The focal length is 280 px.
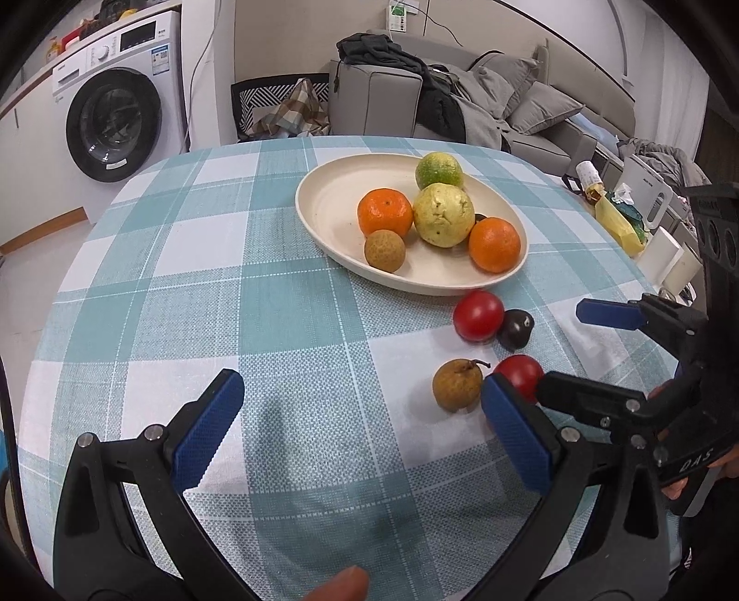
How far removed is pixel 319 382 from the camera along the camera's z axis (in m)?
0.142

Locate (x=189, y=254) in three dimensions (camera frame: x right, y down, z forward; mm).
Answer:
(-136, -27, 195)

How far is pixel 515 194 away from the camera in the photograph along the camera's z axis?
0.329 meters

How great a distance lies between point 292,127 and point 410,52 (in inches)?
30.07

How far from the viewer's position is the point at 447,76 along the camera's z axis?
34.49 inches

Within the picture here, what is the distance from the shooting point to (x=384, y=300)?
184 millimetres

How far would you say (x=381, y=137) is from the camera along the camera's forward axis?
402 mm

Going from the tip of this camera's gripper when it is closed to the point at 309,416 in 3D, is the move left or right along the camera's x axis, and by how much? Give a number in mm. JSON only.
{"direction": "left", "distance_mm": 25}

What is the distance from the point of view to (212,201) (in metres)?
0.247

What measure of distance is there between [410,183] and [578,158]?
4.961ft

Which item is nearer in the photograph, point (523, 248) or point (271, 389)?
point (271, 389)

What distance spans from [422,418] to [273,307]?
0.109 m

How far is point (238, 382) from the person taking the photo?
10.5cm

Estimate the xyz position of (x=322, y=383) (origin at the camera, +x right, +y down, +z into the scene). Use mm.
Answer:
(-20, 49, 141)

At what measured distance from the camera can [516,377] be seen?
0.408 feet

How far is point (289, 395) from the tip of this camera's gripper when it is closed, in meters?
0.041

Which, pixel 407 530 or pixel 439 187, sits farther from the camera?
pixel 439 187

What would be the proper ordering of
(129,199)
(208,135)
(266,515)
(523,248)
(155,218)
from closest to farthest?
(266,515), (523,248), (155,218), (129,199), (208,135)

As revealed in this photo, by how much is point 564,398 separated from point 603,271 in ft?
0.829

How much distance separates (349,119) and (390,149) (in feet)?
2.465

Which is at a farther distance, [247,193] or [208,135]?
[208,135]

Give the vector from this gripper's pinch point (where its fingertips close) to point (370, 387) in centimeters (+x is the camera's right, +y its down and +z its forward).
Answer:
(0.5, 1.7, 1.2)

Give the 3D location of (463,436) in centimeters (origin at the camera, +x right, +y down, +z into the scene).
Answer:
(5.3, 7.6, 12.6)

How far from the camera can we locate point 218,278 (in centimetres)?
18.2

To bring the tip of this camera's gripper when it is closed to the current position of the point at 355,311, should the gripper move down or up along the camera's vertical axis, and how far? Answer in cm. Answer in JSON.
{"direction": "up", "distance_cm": 2.1}

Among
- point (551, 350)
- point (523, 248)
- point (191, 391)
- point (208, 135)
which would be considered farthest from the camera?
point (208, 135)

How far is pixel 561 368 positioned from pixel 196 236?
11.92 inches
